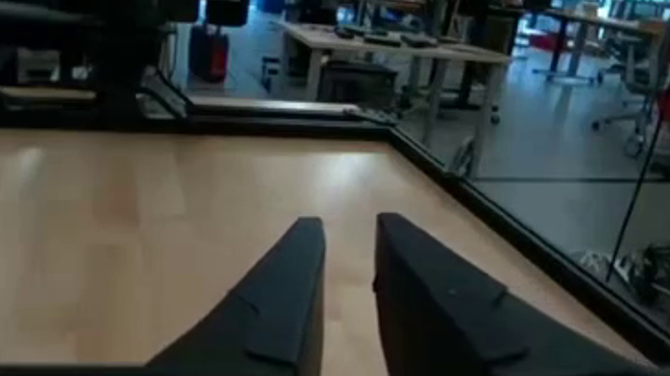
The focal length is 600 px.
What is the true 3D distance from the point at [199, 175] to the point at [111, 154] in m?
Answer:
Close to 0.103 m.
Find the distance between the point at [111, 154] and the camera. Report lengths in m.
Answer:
Approximately 0.630 m.
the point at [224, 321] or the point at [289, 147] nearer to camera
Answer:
The point at [224, 321] is nearer.
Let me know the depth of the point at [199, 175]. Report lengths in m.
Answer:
Around 0.621 m.
